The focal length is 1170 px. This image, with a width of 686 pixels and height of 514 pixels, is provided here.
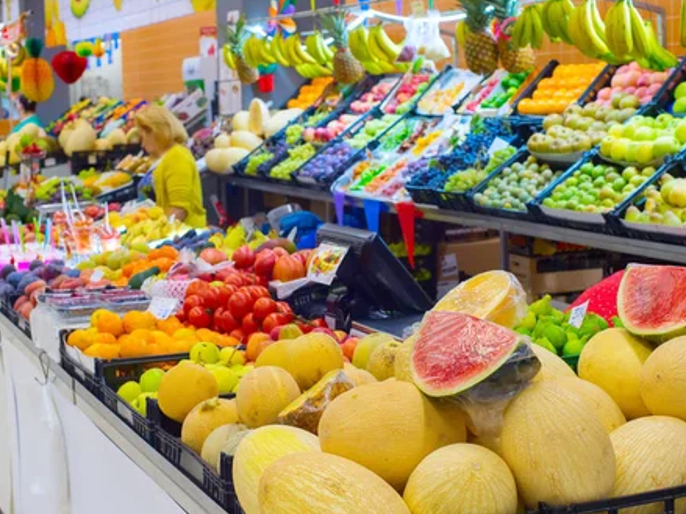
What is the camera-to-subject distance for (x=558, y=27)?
6.25 meters

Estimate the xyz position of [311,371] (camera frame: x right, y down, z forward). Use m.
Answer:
(-0.07, 0.24, 2.49)

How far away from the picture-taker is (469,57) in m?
6.68

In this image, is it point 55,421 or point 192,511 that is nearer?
point 192,511

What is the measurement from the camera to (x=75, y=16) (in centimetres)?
1365

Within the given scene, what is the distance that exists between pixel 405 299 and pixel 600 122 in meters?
2.67

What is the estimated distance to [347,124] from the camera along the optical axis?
8375 mm

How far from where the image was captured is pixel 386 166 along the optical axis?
7266 mm

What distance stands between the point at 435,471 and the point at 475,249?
231 inches

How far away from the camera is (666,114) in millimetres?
5801

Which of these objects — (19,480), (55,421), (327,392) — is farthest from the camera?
(19,480)

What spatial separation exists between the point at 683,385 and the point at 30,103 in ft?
35.5

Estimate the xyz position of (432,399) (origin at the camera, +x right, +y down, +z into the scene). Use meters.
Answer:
(0.15, 0.24, 1.95)

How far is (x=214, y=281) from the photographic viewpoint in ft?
12.7

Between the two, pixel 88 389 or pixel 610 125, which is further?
pixel 610 125

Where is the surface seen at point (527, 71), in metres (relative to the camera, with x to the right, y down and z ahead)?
(1.11, -1.12, 7.08)

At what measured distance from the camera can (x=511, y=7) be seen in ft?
21.6

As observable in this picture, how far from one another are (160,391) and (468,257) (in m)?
5.16

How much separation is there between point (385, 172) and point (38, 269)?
2901 millimetres

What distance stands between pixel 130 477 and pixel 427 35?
5.77m

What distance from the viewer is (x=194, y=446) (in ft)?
7.87

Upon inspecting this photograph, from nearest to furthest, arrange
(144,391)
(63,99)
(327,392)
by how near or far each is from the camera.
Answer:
(327,392)
(144,391)
(63,99)

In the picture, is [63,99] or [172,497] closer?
[172,497]
